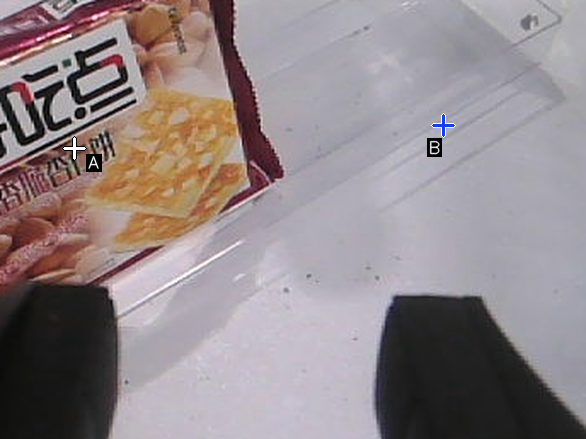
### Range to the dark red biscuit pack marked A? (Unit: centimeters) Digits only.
30.0

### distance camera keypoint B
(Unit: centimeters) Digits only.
42.8

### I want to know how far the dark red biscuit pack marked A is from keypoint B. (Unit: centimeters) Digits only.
20.3

